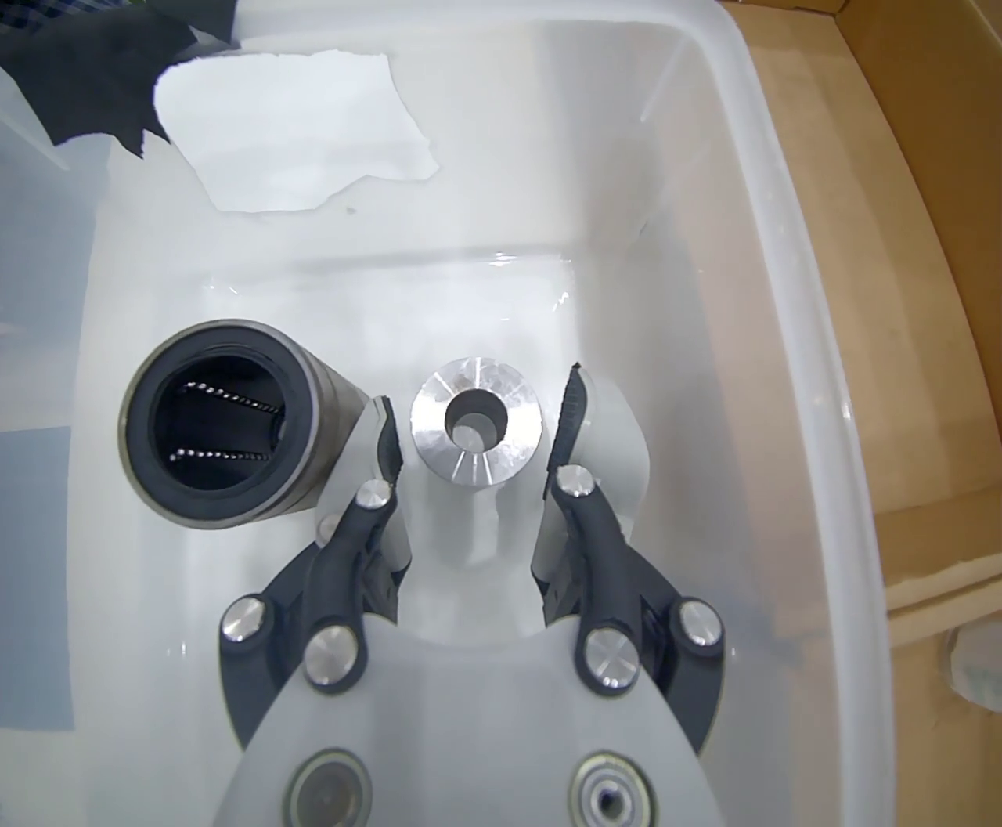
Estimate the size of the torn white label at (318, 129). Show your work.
Physical size ≈ 7.1 cm
Opposite edges: (169, 136), (416, 125)
Size in pixels = √((416 - 169)² + (136 - 125)²) = 247 px
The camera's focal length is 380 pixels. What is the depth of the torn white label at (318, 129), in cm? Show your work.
Depth = focal length · physical size / size in pixels = 380 · 7.1 / 247 = 10.9 cm
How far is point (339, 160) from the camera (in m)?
0.117
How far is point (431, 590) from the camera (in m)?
0.149
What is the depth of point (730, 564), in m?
0.084
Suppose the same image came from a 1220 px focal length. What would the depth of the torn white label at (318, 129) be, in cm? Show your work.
Depth = focal length · physical size / size in pixels = 1220 · 7.1 / 247 = 35.1 cm
